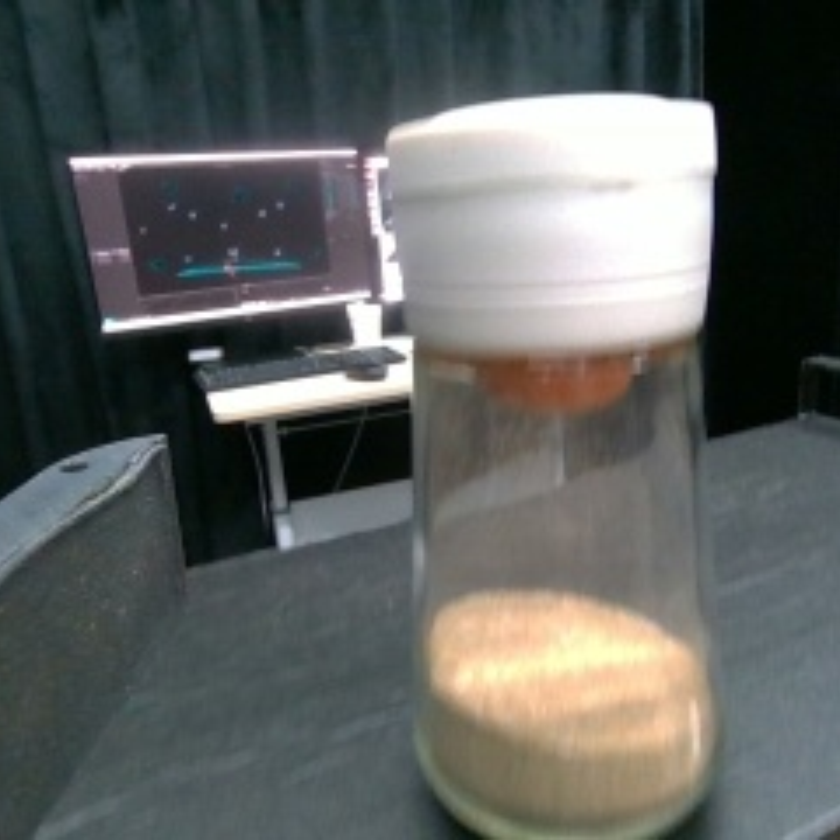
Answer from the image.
(1) how long the monitor seen at column 229, row 232 is, in m? Round it. Tell me briefly.
Solution: About 0.6 m, I think.
(2) Please work out how wide the monitor seen at column 229, row 232 is. (in m) Round it. Tell me briefly.
Solution: 0.4 m, roughly.
